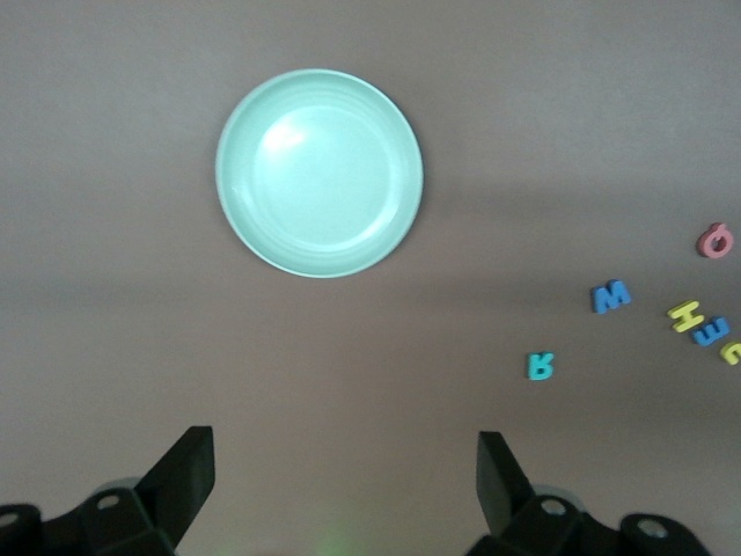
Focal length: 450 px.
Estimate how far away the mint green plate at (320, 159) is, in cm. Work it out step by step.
True size ≈ 19.9 cm
Edge pixels: (318, 70), (318, 276)
Size in the image = 276 − 70 = 206 px
Distance from the camera = focal length × true size / size in the image = 450 × 19.9 / 206 = 43.5 cm
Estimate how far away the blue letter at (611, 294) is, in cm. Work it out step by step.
True size ≈ 4.2 cm
Edge pixels: (593, 302), (627, 289)
Size in the image = √((627 − 593)² + (302 − 289)²) = 36 px
Distance from the camera = focal length × true size / size in the image = 450 × 4.2 / 36 = 52.5 cm
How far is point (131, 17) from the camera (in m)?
0.42
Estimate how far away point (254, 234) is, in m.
0.46
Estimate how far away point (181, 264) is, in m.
0.48
